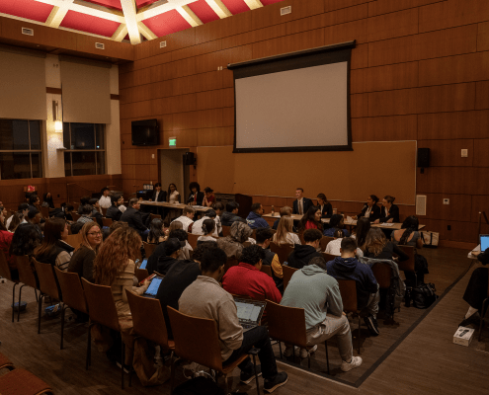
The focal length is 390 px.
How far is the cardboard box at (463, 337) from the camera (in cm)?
377.6
